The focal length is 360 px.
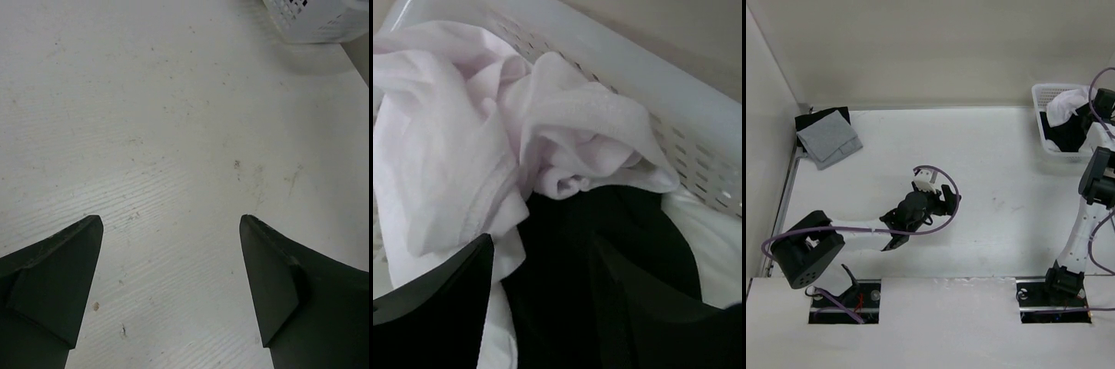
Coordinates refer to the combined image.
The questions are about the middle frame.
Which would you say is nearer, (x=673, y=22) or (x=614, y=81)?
(x=614, y=81)

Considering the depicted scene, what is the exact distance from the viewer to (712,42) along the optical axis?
0.569ft

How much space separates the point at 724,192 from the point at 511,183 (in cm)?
8.4

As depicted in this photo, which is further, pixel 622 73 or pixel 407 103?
pixel 407 103

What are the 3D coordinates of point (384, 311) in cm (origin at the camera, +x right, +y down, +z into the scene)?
(-3.6, 2.6, 7.3)

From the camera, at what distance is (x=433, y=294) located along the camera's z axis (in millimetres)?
85

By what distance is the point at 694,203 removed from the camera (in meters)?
0.16

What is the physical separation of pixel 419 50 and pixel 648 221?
12.5 cm

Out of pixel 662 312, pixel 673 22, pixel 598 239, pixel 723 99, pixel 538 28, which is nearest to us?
pixel 662 312

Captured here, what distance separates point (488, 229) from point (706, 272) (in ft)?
0.30

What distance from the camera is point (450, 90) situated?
154mm

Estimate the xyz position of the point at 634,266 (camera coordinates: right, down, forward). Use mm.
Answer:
(22, 24, 104)

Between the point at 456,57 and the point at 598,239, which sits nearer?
the point at 598,239

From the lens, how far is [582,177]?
156mm

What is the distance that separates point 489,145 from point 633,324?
0.325 ft

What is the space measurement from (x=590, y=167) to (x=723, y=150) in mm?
49

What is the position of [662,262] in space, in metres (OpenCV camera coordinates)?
(0.043, 0.032, 0.149)

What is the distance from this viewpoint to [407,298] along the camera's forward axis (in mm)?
82

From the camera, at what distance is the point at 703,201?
6.31 inches

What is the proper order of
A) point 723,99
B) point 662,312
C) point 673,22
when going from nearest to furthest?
point 662,312 < point 723,99 < point 673,22

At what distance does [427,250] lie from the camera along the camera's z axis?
154 mm

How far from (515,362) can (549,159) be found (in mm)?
99

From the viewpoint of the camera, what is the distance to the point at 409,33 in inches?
6.64
